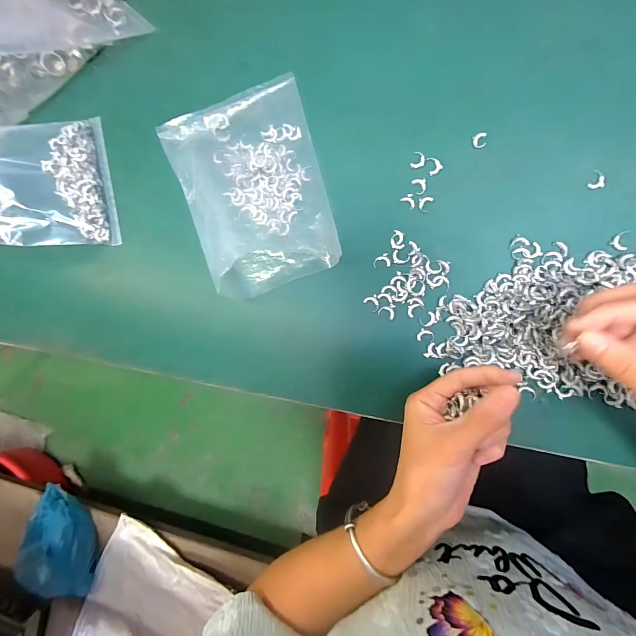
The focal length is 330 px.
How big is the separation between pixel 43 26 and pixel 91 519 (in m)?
1.057

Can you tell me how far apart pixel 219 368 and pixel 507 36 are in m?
0.433

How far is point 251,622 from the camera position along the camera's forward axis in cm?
25.3

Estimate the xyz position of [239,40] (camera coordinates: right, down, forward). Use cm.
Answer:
(-8.3, -29.3, 34.5)

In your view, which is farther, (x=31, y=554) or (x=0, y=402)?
(x=0, y=402)

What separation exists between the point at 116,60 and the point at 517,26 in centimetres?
41.5

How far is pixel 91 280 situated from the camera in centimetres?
34.9

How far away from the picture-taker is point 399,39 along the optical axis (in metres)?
0.341

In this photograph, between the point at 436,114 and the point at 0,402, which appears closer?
the point at 436,114

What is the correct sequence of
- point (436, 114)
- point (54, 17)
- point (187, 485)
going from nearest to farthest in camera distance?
point (436, 114) → point (54, 17) → point (187, 485)

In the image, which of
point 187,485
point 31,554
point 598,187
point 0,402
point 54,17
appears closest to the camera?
point 598,187

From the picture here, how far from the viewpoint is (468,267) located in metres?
0.288

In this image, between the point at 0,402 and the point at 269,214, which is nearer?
the point at 269,214

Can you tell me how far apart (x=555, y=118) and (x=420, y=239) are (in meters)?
0.159

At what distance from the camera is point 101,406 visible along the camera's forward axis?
3.661ft

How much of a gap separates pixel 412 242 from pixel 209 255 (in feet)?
0.614

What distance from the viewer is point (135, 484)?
112.2cm

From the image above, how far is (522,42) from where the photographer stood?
31.4cm

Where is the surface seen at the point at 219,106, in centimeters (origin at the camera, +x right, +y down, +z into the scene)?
(-10.0, -21.4, 33.0)

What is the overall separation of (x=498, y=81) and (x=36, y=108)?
0.493 m

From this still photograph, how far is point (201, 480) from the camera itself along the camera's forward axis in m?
1.066

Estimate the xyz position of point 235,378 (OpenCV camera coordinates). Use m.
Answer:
(-0.084, 0.061, 0.333)

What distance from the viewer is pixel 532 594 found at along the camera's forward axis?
0.711ft
